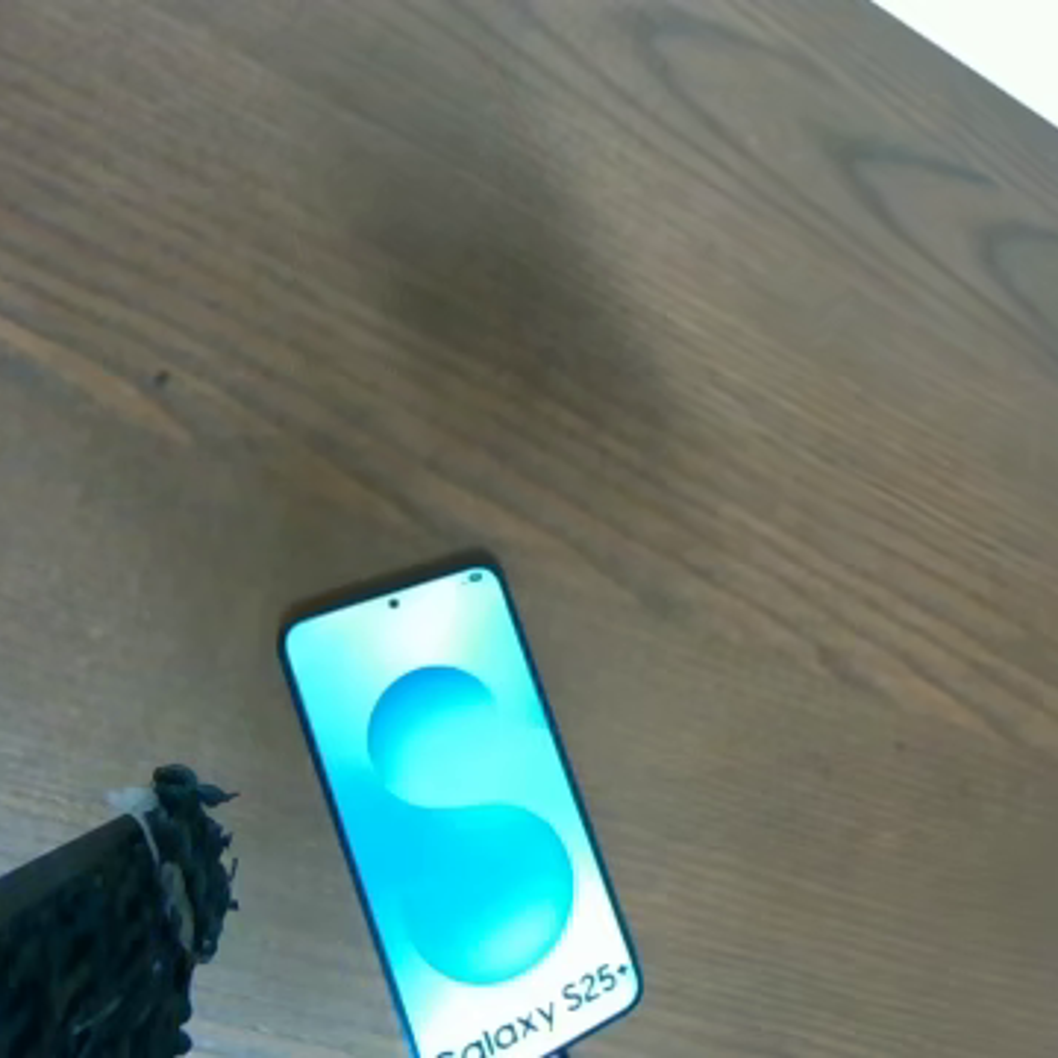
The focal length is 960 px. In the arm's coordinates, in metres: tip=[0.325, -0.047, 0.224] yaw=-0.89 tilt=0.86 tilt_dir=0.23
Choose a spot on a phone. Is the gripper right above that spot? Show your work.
Phone: pixel (442, 765)
Spot straight below the gripper: (334, 830)
Offset right in the picture: about 0.031 m
Offset up in the picture: about 0.020 m
Picture right, in the arm's axes = (cos(yaw), sin(yaw)) = (cos(-0.89), sin(-0.89)) = (0.629, -0.777)
Picture up, in the arm's axes = (-sin(yaw), cos(yaw)) = (0.777, 0.629)
Move = offset right * picture right + offset up * picture up = 0.031 * (0.629, -0.777) + 0.020 * (0.777, 0.629) = (0.035, -0.012) m
New position = tip + move = (0.325, -0.047) + (0.035, -0.012) = (0.360, -0.059) m
Distance to move = sqrt(0.035^2 + (-0.012)^2) = 0.037 m
Lined up (within 0.02 m)? 0.037 >= 0.02, so no
